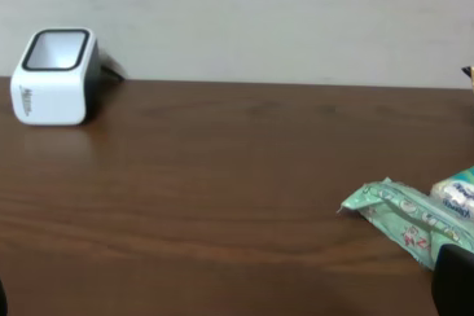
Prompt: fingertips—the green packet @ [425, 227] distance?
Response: 0.255 m.

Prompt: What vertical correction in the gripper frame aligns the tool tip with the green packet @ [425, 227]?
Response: 0.108 m down.

